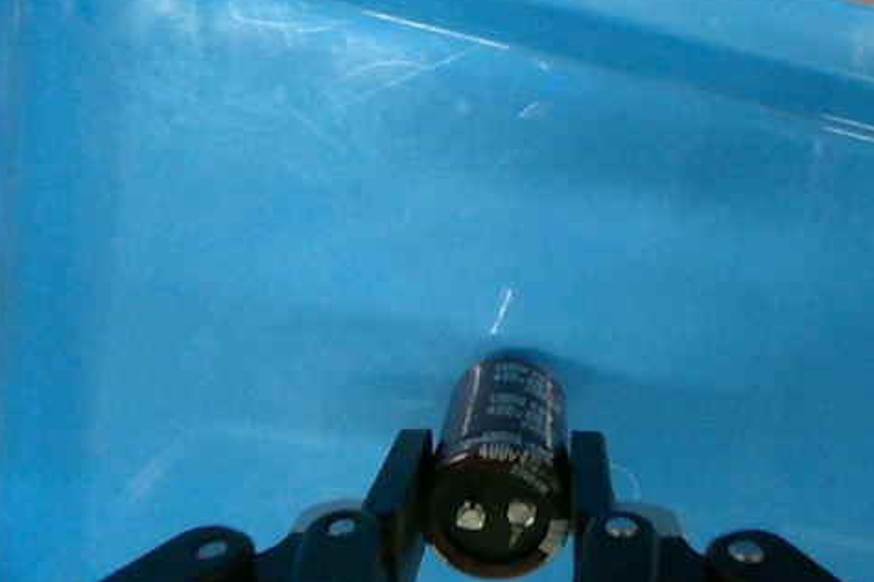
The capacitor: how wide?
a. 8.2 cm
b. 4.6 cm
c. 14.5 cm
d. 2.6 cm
d.

